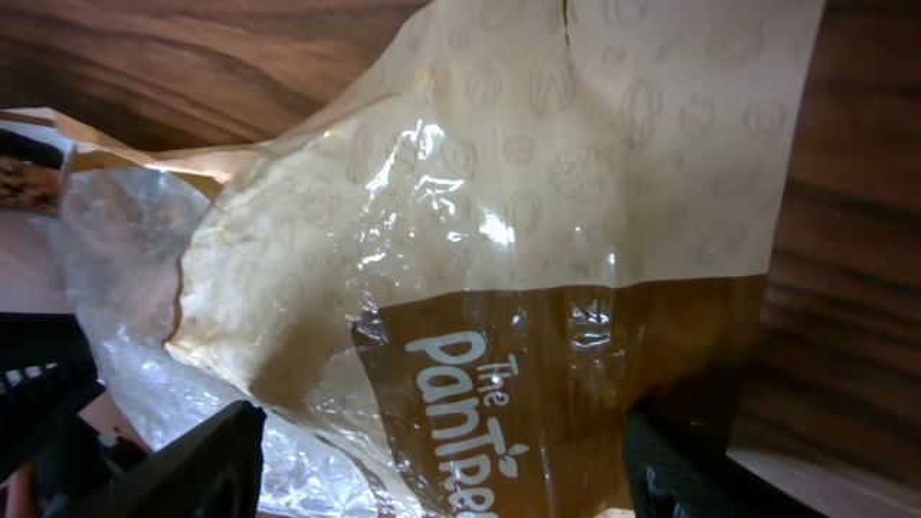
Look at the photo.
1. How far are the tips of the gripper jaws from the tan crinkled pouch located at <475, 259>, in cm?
The distance from the fingertips to the tan crinkled pouch located at <475, 259> is 3.8 cm.
